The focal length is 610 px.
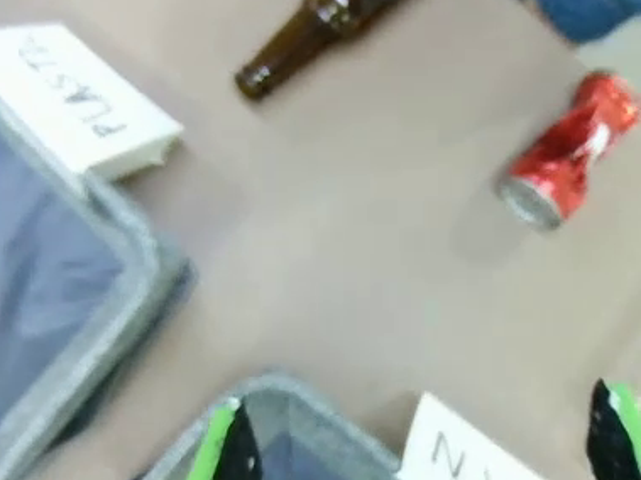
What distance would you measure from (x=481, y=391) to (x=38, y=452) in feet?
0.944

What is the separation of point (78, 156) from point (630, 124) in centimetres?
37.9

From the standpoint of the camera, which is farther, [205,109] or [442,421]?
[205,109]

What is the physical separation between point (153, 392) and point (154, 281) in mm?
118

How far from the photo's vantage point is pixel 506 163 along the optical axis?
1.447 ft

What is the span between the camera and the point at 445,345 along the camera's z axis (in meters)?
0.411

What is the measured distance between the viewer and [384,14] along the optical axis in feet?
1.484

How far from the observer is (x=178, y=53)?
0.428 meters

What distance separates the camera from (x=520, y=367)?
16.28 inches

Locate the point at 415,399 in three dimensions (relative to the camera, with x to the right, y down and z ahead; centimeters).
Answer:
(6.2, 10.7, 40.2)

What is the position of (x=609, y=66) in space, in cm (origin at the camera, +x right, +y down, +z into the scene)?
(77.3, -48.3, 150.8)

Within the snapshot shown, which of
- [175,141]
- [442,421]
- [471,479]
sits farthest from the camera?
[175,141]

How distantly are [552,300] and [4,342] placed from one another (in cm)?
38.4

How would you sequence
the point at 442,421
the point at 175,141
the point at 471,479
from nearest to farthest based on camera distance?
the point at 471,479 → the point at 442,421 → the point at 175,141

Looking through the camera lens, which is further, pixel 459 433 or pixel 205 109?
pixel 205 109

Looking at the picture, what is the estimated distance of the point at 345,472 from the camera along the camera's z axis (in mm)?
381

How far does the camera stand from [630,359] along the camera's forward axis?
42.3 cm

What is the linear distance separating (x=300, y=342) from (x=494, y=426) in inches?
5.81

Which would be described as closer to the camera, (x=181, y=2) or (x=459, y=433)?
(x=459, y=433)

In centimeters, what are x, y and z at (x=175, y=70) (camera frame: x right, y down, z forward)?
(-10.6, -12.1, 42.6)

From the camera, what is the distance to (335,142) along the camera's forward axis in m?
0.429

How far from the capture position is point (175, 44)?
0.429 metres

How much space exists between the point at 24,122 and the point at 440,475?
0.293 metres
